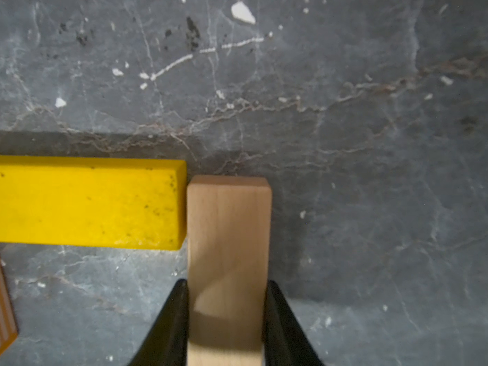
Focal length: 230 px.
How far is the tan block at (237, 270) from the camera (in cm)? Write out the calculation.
Actual size: about 2.8 cm
Endpoints: (188, 270), (267, 271)
Size in pixels = sqrt((267 - 188)^2 + (271 - 270)^2) = 79 px
Distance from the camera = focal length * actual size / size in pixels = 230 * 2.8 / 79 = 8.2 cm
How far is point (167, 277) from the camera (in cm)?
10.4
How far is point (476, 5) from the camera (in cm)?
7.6
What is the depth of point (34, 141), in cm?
9.6
